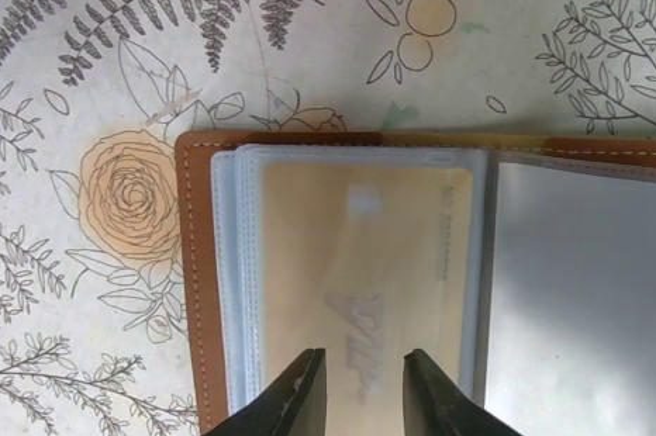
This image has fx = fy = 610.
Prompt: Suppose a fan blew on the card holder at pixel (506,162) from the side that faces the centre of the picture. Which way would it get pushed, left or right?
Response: right

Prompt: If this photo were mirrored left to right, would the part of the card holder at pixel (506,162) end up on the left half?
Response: yes

